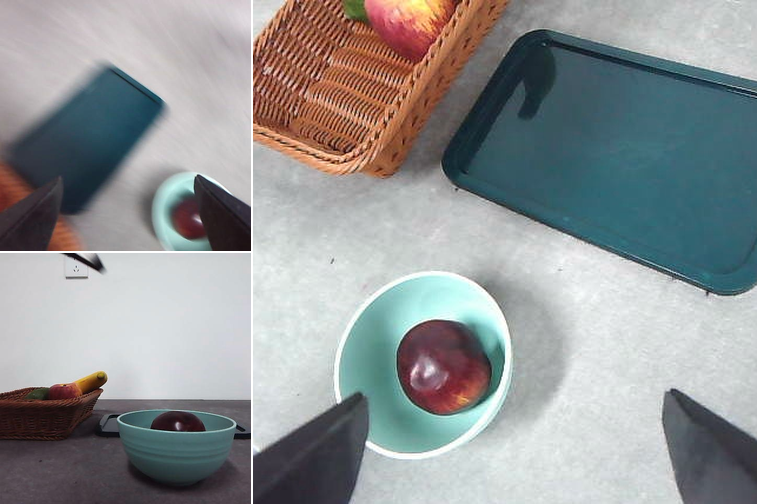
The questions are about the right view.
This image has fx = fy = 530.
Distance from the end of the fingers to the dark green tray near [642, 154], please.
The dark green tray near [642, 154] is 322 mm away.
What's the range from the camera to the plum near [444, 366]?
Its depth is about 328 mm.
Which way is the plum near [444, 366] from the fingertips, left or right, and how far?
It's 45 mm left.
